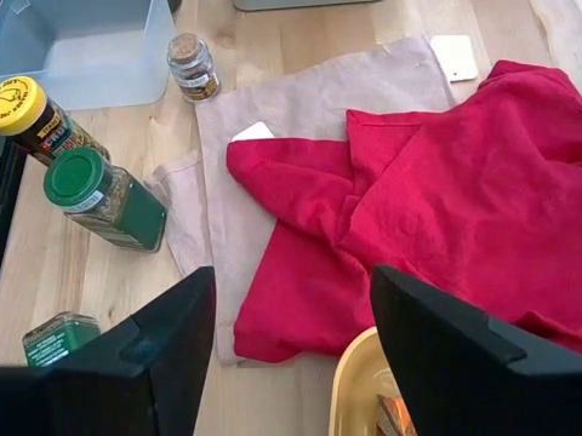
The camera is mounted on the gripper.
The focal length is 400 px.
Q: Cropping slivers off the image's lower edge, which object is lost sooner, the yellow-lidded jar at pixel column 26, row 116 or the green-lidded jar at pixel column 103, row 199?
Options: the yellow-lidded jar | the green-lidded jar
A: the green-lidded jar
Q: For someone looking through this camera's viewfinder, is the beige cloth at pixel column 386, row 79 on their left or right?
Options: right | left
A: right
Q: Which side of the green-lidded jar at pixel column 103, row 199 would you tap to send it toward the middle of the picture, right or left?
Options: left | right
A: left
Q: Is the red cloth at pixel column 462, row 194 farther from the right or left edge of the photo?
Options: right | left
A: left
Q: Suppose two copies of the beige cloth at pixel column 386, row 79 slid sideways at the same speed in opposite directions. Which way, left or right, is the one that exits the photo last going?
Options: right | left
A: left
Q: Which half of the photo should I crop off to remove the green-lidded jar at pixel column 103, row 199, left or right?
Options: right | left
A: left
